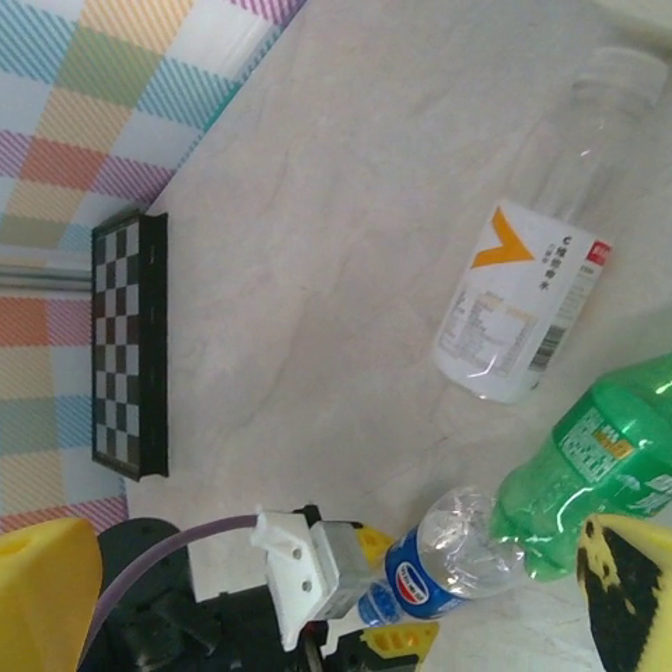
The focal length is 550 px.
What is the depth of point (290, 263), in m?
0.532
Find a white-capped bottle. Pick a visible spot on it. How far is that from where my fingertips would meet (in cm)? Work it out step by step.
Where the fingertips would meet: at (336, 545), depth ~ 9.3 cm
White-capped bottle: at (541, 251), depth ~ 27.3 cm
Forward = object depth - fingertip depth = 27.3 - 9.3 = 18.0 cm
Right of the fingertips ~ 10.5 cm
Down from the fingertips ~ -7.8 cm
Total distance = sqrt(forward**2 + right**2 + down**2) = sqrt(18.0**2 + 10.5**2 + (-7.8)**2) = 22.3 cm
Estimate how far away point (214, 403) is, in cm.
64.2
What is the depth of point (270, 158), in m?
0.557
